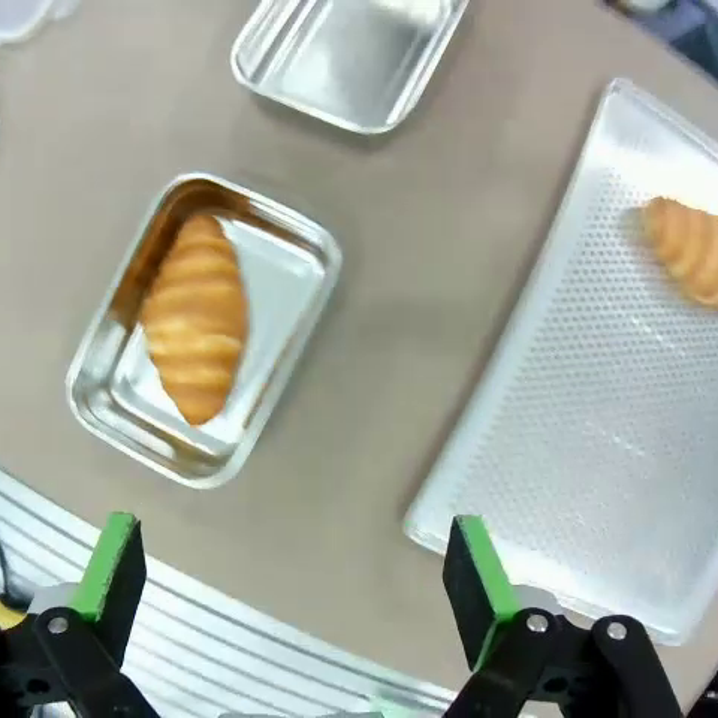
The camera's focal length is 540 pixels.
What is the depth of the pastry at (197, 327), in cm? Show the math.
True size ≈ 12.3 cm
Edge pixels: (175, 238), (218, 412)
Size in the image = √((218 − 175)² + (412 − 238)²) = 179 px
Depth = focal length × true size ÷ size in the image = 540 × 12.3 ÷ 179 = 37.1 cm
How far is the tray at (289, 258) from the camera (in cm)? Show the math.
True size ≈ 18.8 cm
Edge pixels: (135, 456), (269, 199)
Size in the image = √((269 − 135)² + (456 − 199)²) = 290 px
Depth = focal length × true size ÷ size in the image = 540 × 18.8 ÷ 290 = 35.0 cm
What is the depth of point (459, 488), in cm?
38.1
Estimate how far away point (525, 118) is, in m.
0.364
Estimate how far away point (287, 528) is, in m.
0.393
